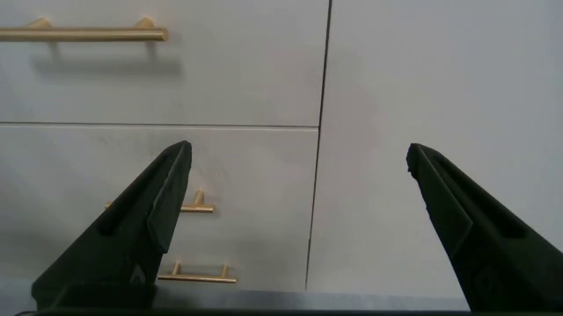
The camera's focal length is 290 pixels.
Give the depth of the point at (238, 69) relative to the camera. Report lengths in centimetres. Around 28.8 cm.
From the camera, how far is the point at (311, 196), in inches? Around 17.0 in.
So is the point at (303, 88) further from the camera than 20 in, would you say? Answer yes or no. No.
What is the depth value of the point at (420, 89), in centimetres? Around 30.2 cm.
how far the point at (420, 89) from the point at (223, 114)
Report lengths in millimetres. Around 213 mm.
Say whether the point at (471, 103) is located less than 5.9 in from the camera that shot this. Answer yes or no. No.
